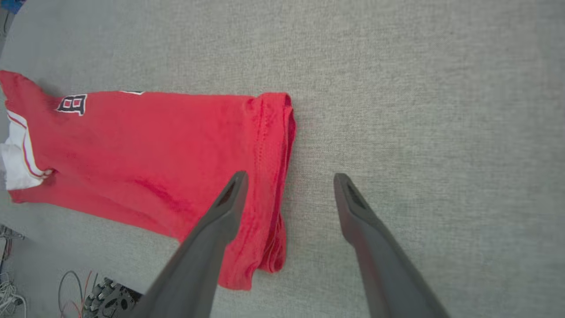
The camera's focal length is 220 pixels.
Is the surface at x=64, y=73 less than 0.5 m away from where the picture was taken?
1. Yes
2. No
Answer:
1. Yes
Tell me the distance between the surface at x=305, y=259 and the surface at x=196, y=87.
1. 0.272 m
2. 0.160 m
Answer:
2. 0.160 m
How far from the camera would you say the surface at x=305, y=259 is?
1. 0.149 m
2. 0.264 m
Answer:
1. 0.149 m
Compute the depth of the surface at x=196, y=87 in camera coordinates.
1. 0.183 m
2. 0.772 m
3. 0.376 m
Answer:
1. 0.183 m
